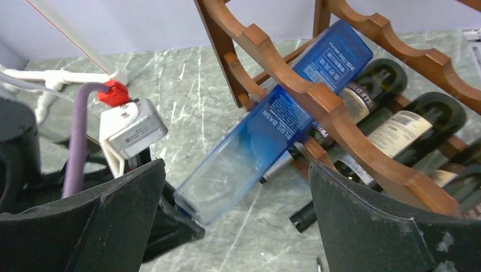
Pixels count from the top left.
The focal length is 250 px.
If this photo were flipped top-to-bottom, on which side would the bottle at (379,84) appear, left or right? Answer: Right.
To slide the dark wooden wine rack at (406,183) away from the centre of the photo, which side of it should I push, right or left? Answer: Left.
